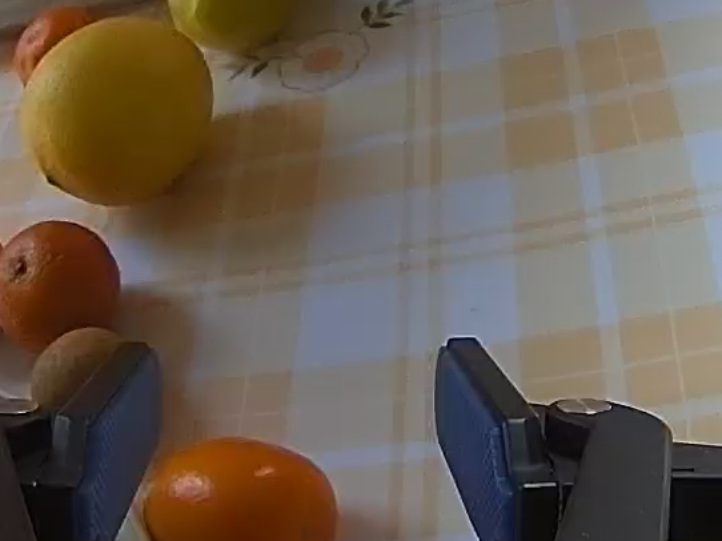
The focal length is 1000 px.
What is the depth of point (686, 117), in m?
0.26
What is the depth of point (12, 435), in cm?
9.5
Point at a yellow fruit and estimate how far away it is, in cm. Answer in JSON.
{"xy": [116, 107], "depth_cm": 28.3}
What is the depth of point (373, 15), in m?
0.34
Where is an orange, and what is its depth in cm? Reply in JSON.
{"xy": [243, 516], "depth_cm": 18.3}
